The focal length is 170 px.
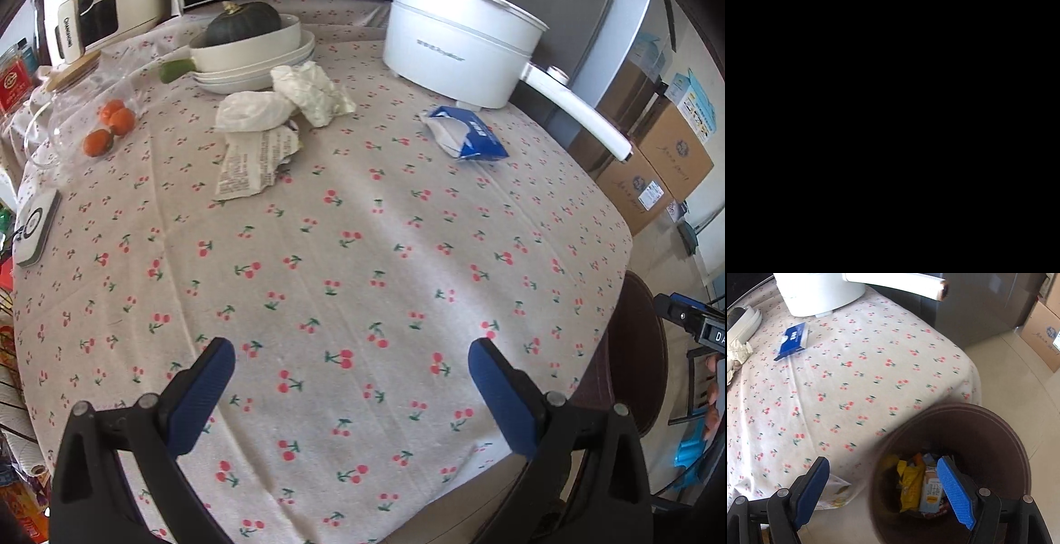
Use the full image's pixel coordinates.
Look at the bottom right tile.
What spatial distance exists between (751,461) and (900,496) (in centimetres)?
33.4

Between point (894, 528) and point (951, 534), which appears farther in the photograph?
point (951, 534)

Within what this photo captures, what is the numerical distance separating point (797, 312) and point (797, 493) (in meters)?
0.41

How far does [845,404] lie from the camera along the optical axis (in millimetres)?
210

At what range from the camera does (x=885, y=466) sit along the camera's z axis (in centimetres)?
23.9

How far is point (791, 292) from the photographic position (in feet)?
0.81

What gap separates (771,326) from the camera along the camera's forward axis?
33.5cm

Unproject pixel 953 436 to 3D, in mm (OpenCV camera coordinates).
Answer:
(120, 56, 313)

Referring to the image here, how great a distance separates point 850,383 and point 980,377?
560 millimetres

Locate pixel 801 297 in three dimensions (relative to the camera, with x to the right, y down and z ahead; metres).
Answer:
(-0.194, -0.245, 0.262)

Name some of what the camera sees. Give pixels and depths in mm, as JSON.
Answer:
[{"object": "brown bin", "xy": [1012, 441], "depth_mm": 216}]

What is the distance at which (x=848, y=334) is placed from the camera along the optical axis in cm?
28.1

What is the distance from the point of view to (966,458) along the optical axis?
0.35 metres

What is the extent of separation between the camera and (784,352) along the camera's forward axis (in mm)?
246

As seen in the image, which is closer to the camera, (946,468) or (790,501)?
(790,501)

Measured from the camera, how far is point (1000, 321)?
1.917 ft

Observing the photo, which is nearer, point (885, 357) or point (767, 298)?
point (885, 357)

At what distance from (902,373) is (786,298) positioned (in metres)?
0.34
